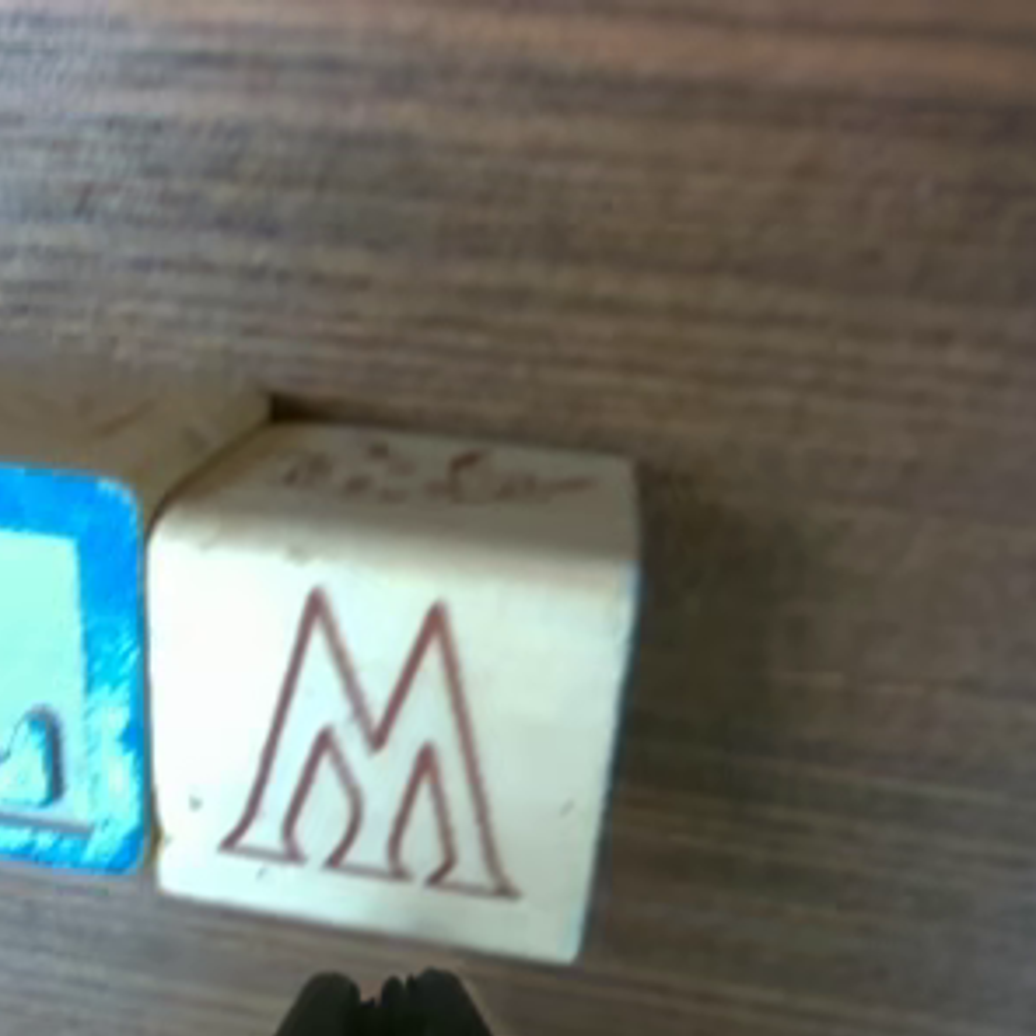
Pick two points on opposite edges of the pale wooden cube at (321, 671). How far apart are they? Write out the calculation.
True span ~ 3.0 cm
Edges: (150, 647), (618, 714)
Span in the image = sqrt((618 - 150)**2 + (714 - 647)**2) = 473 px
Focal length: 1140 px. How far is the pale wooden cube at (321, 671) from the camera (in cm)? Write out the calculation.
Distance from the camera = focal length * true span / span in the image = 1140 * 3.0 / 473 = 7.2 cm
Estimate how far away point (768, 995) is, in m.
0.110
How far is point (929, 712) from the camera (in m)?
0.096
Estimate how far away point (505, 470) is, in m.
0.086
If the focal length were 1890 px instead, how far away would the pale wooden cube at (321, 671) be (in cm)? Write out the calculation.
Distance from the camera = focal length * true span / span in the image = 1890 * 3.0 / 473 = 12.0 cm
